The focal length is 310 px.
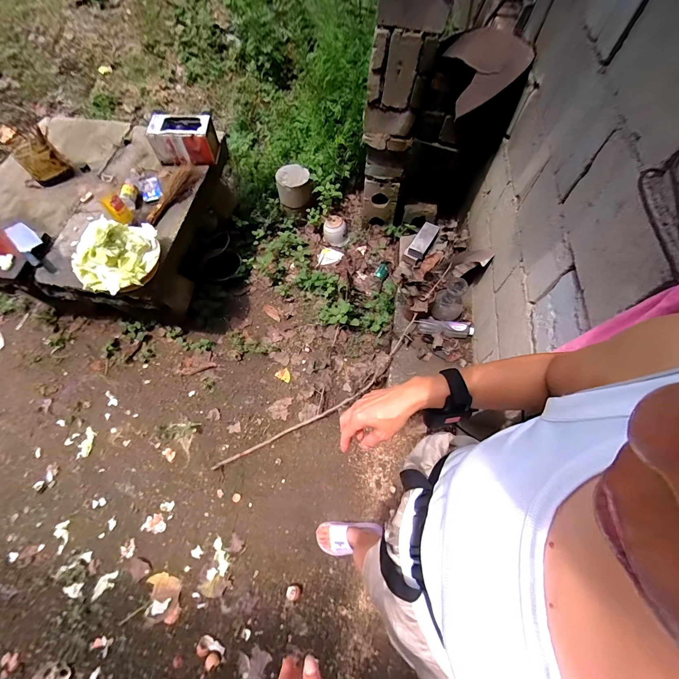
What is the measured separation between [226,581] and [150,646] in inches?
12.44

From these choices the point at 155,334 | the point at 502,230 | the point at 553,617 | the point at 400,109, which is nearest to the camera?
the point at 553,617

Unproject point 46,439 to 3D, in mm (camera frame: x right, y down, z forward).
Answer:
(-1406, 477, 1506)

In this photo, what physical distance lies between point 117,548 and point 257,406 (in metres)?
0.782

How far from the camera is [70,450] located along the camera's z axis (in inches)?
58.62

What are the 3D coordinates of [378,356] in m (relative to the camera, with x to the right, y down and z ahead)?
(0.169, 0.075, 1.367)

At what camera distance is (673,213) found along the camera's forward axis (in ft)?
1.665

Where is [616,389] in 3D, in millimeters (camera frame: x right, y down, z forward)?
(190, 34, 215)

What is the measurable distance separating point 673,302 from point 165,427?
69.87 inches

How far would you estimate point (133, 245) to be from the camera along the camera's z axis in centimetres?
116.5

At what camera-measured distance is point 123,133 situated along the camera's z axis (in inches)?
65.42

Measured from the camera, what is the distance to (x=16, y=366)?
1.669 meters

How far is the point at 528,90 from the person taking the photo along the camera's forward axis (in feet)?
3.733

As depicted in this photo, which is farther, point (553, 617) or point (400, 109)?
point (400, 109)

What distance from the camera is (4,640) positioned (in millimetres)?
1169

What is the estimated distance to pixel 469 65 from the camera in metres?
1.098

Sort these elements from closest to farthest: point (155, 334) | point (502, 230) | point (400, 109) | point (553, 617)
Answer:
point (553, 617), point (502, 230), point (400, 109), point (155, 334)

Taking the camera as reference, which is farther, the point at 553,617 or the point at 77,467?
the point at 77,467

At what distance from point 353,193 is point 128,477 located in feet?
6.982

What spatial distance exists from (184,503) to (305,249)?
1497mm

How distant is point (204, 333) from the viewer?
68.54 inches

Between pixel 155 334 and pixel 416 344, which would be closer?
pixel 416 344

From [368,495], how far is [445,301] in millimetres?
922
